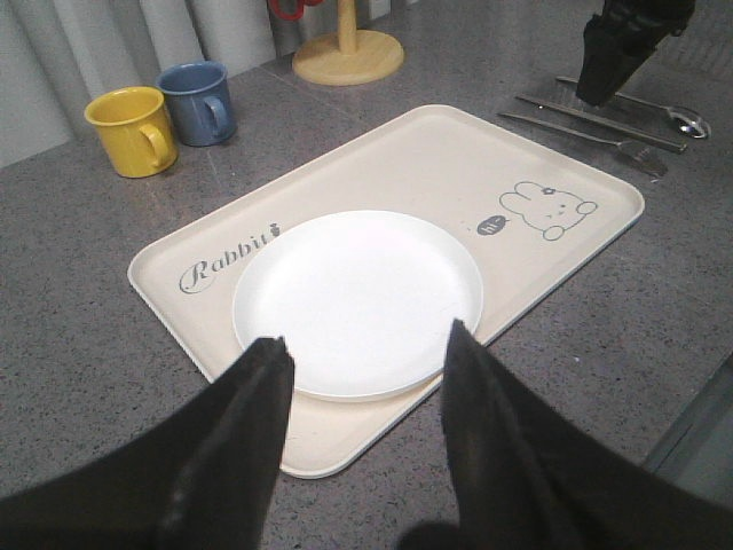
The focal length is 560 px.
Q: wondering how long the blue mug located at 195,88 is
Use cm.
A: 9.2 cm.
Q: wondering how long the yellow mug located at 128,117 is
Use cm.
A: 9.2 cm.
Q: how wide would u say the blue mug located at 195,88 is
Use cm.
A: 6.3 cm.
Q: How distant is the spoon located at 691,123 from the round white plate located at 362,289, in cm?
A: 39.4 cm.
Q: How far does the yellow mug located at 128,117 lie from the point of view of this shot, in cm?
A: 58.4 cm.
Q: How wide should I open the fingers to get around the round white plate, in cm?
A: 17.8 cm.
